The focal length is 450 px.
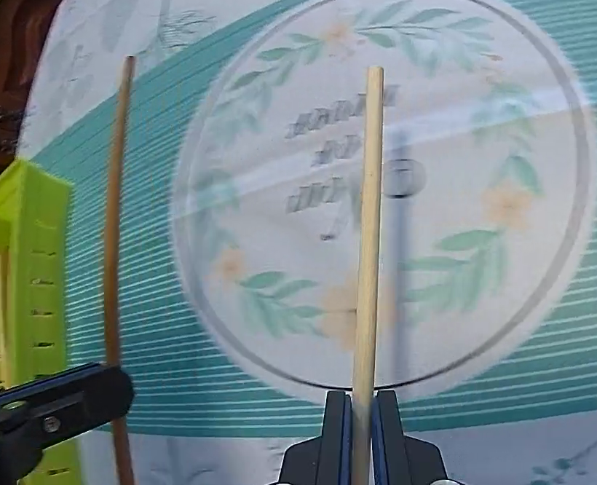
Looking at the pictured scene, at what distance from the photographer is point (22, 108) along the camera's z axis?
1.701 ft

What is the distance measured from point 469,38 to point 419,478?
16.8 centimetres

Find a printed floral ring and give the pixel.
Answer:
(508, 208)

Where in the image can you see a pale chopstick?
(366, 234)

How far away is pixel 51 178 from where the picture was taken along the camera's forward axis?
0.28 meters

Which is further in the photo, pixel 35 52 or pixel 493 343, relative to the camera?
pixel 35 52

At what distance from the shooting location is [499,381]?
0.447 feet

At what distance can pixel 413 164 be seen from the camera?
0.553 ft

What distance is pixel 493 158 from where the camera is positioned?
0.501 ft

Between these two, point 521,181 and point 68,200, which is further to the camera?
point 68,200

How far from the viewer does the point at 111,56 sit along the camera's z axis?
1.034 feet

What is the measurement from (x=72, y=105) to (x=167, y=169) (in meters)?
0.17

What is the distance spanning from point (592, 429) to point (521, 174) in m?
0.09

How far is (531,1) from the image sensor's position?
0.513ft

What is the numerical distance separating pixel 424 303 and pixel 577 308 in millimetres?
55

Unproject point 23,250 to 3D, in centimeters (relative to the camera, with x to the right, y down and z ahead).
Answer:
(-17.6, 0.0, 24.8)

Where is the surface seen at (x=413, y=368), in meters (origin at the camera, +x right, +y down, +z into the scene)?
(0.041, 0.045, 0.153)

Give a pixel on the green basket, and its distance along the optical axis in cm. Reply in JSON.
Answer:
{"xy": [21, 307], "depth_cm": 23.8}

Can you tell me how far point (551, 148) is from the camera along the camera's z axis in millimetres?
142

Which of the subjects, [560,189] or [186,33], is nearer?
[560,189]
